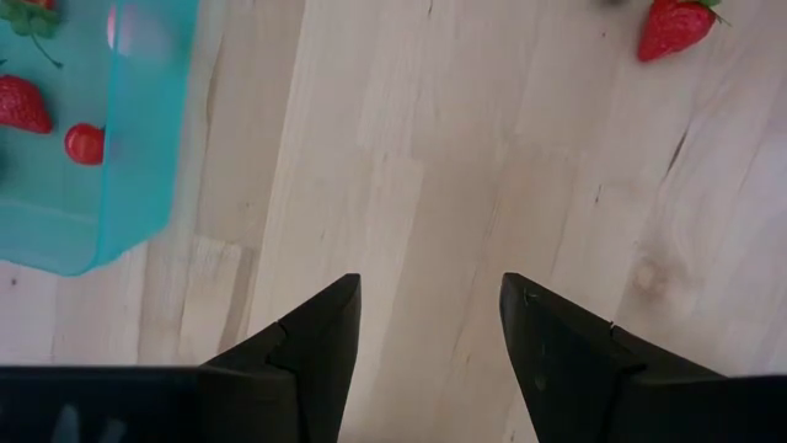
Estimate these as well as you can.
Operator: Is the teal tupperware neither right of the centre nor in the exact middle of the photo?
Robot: yes
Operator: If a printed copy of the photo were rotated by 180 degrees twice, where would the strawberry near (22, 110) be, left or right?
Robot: left
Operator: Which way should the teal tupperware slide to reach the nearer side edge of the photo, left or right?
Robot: left
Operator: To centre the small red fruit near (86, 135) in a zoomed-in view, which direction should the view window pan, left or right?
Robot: left
